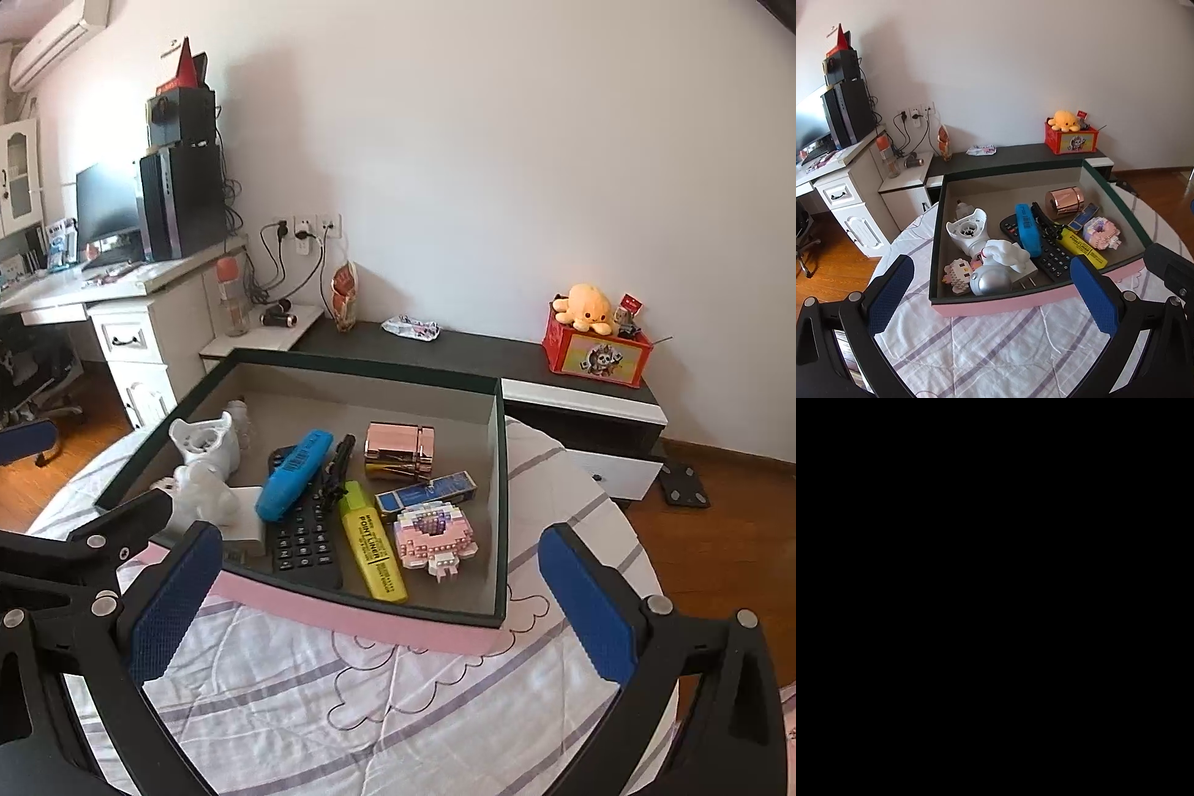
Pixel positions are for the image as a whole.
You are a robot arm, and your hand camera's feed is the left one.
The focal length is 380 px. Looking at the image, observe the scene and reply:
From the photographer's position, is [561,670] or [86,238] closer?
[561,670]

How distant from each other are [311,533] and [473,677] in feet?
0.472

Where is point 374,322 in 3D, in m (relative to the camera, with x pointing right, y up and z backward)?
(-0.083, 0.272, -1.330)

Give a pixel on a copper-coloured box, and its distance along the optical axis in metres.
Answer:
(399,450), 0.281 metres

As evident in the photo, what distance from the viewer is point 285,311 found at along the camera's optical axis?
4.182ft

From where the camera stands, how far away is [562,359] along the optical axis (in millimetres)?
1078

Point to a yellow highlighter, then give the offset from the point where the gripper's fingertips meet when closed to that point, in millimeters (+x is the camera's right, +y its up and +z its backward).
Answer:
[369, 539], offset (-13, -52, -116)

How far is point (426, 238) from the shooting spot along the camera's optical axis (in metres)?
1.157

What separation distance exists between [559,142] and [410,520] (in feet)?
3.932

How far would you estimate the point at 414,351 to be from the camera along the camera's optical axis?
1.161 m

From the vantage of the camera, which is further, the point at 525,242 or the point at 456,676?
the point at 525,242

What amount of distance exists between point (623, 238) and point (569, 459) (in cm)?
107.1

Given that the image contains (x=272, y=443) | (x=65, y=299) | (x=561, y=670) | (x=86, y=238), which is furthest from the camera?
(x=86, y=238)

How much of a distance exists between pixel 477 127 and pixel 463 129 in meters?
0.044

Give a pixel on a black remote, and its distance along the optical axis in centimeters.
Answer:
(302,539), 23.4 centimeters

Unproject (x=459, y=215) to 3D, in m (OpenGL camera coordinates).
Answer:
(0.200, 0.583, -1.095)

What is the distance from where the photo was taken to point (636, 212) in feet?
3.118

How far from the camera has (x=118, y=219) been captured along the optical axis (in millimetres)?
1068

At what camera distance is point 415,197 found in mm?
1083

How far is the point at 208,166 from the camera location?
0.954 metres
